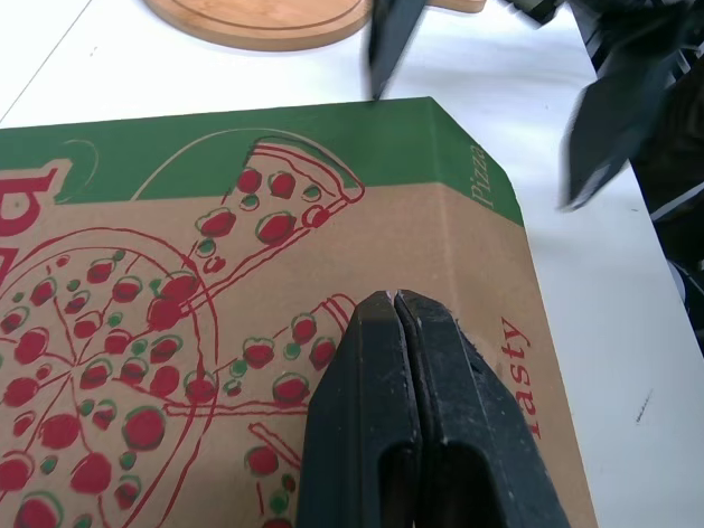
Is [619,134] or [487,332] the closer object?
[487,332]

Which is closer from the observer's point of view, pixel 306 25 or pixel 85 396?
pixel 85 396

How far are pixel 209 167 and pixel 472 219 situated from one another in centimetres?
8.9

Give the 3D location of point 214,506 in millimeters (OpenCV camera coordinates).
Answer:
(-30, 52, 95)

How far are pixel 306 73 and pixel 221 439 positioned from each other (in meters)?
0.259

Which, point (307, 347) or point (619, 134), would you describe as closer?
point (307, 347)

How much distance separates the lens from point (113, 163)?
155 millimetres

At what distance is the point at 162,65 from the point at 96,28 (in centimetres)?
6.3

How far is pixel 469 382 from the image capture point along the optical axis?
0.065 metres

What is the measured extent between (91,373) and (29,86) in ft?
0.798

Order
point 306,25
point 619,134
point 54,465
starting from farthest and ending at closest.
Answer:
point 306,25 → point 619,134 → point 54,465

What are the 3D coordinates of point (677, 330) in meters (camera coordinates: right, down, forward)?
(0.171, 0.035, 0.228)

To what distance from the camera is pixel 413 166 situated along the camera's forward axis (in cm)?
14.2

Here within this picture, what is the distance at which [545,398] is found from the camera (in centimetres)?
11.5

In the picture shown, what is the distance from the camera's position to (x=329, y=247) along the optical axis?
12.8cm

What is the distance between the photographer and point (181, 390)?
0.372 ft

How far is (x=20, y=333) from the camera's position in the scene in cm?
12.6

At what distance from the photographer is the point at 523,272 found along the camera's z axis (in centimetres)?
14.0

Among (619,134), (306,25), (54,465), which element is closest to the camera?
(54,465)

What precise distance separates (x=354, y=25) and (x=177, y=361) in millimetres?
296

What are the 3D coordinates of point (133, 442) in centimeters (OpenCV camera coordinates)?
(-5.3, 4.3, 10.7)

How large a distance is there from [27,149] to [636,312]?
0.943ft

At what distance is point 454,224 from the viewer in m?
0.130
